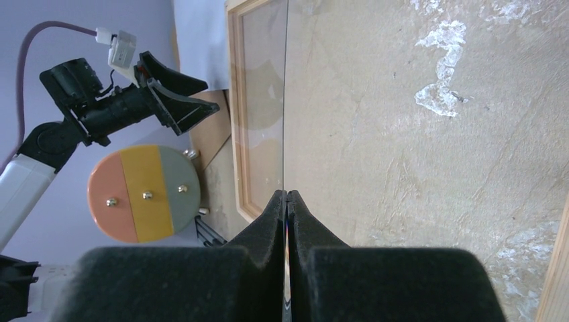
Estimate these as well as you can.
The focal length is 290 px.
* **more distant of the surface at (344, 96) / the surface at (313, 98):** the surface at (313, 98)
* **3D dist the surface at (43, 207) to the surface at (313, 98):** 759 mm
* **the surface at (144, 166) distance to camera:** 663 mm
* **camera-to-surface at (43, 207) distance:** 703 mm
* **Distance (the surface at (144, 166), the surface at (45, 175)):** 232 mm
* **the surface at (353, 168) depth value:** 276 mm
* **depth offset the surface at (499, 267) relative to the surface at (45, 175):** -255 mm
